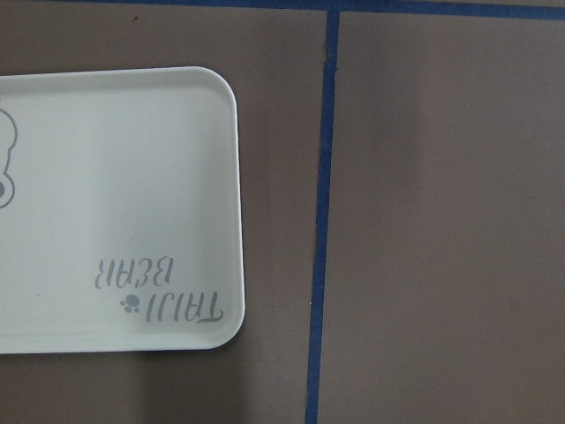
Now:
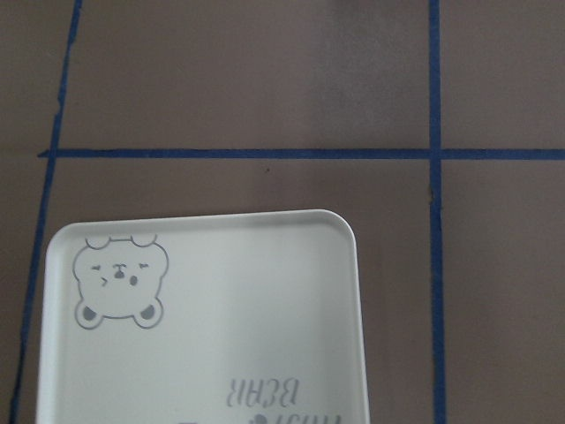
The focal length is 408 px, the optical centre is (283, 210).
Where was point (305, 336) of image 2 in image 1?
[181, 212]
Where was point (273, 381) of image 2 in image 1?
[145, 260]
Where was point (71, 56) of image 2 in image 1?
out of view
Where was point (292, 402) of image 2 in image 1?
[166, 281]
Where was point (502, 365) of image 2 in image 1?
[385, 237]
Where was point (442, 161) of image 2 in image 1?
[341, 13]
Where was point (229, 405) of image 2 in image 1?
[98, 286]
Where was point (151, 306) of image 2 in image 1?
[0, 184]
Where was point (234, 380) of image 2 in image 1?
[102, 261]
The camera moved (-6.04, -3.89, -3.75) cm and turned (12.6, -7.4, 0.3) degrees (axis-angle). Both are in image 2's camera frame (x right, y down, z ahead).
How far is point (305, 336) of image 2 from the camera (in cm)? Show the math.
In image 1: (181, 212)
Lens distortion: small
Corrected for the turn = (181, 212) rotated by (-12.6, 7.4, -0.3) degrees = (234, 303)
Shift in x = 234 - 305 = -71 px
Pixels from centre = 234 - 283 = -49 px
Depth = (focal length × move right - pixels from centre × move ahead) / shift = (408 × (-6.04) - (-49) × (-3.75)) / (-71) = (-2464.32 - 183.75) / (-71) = -2648.07 / (-71) = 37.3 cm
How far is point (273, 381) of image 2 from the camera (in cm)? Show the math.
In image 1: (145, 260)
Lens distortion: small
Corrected for the turn = (145, 260) rotated by (-12.6, 7.4, -0.3) degrees = (197, 352)
Shift in x = 197 - 273 = -76 px
Pixels from centre = 197 - 283 = -86 px
Depth = (focal length × move right - pixels from centre × move ahead) / shift = (408 × (-6.04) - (-86) × (-3.75)) / (-76) = (-2464.32 - 322.5) / (-76) = -2786.82 / (-76) = 36.7 cm
